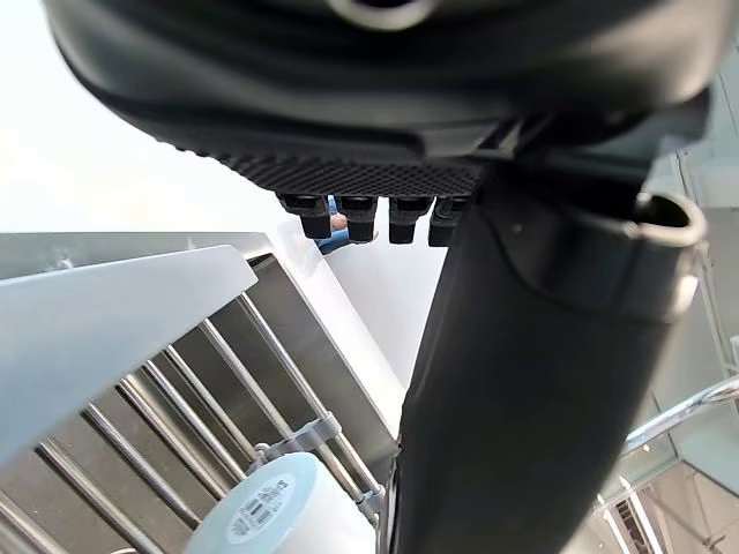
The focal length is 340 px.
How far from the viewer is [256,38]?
0.127ft

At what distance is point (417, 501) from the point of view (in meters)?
0.065

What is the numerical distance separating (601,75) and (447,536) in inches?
2.93

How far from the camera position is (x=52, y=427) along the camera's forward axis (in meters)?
0.072

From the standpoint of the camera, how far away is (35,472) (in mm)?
120

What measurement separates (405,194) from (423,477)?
60 millimetres

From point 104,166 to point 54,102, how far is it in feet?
0.109

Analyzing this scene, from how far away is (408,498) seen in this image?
0.068m

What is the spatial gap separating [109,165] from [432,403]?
0.213 metres

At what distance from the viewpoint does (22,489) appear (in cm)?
11.4

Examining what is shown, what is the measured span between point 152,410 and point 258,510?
0.077m

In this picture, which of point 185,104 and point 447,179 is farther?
point 447,179

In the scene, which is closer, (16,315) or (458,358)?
(458,358)

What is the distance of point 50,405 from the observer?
0.246 ft

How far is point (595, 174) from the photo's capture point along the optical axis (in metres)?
0.049

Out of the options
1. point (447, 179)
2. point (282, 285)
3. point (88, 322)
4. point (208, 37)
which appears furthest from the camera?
point (282, 285)

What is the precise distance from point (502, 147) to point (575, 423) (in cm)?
4.1

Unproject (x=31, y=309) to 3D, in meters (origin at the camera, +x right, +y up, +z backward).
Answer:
(-0.087, -0.004, -0.084)

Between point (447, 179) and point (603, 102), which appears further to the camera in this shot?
point (447, 179)

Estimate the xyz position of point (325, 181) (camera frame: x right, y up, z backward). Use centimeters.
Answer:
(-1.4, 2.5, -7.7)

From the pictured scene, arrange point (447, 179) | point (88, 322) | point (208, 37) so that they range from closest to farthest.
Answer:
point (208, 37) → point (447, 179) → point (88, 322)

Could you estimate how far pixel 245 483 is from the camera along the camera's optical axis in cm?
19.1

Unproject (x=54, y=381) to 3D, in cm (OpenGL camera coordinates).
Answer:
(-7.6, -2.0, -7.9)
